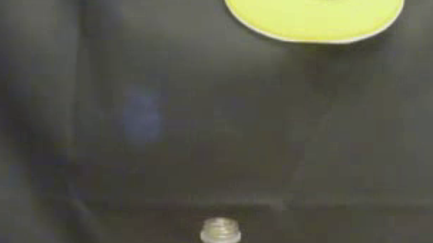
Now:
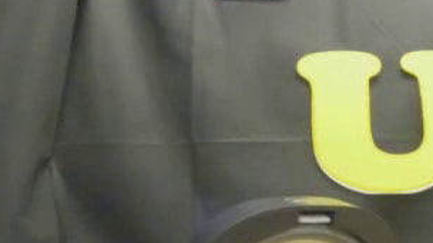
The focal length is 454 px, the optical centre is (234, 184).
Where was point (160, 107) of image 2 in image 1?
out of view
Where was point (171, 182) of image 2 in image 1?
[55, 38]
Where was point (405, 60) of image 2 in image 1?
out of view
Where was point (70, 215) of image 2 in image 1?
out of view
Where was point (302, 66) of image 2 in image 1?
out of view
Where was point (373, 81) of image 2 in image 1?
out of view
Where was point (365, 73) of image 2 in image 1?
out of view
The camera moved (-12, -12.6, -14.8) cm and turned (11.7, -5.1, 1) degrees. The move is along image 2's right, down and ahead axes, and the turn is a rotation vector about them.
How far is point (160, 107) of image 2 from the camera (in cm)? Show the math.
In image 1: out of view, so can't triangulate
Estimated depth ≈ 95.9 cm
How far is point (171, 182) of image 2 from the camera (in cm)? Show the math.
In image 1: (55, 38)
Lens distortion: too large to triangulate
Estimated depth ≈ 92.8 cm
